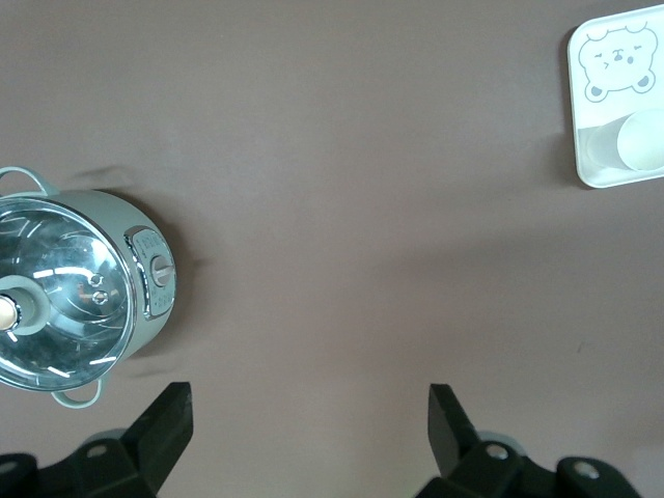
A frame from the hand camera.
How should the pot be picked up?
Grip it by its two side handles and keep it level so the lid doesn't slide off.
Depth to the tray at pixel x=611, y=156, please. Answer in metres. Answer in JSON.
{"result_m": 0.551}
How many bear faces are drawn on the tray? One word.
One
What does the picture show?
A light-coloured electric pot with a clear lid and a white tray holding a cup sit on a plain greyish surface, with black gripper fingers at the bottom edge.
